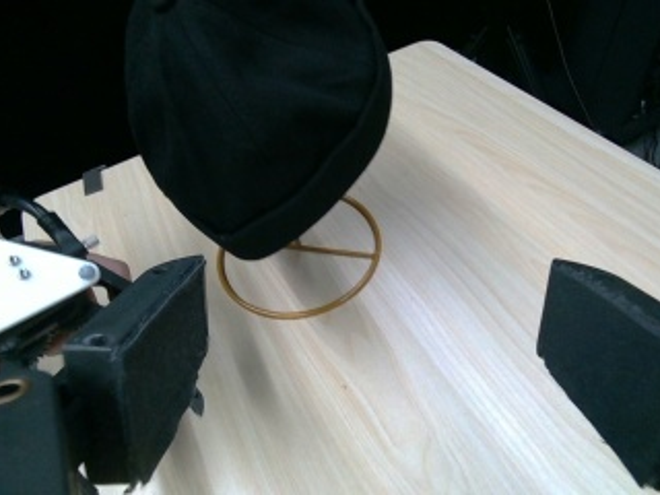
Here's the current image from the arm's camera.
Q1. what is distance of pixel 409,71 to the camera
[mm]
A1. Approx. 615 mm

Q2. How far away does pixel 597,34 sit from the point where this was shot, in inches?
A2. Approx. 50.3 in

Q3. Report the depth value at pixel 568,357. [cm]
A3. Approx. 9.0 cm

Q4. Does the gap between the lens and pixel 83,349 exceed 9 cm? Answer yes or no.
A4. No

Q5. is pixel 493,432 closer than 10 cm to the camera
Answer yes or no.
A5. No

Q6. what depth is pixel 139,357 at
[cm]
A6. Approx. 6.8 cm

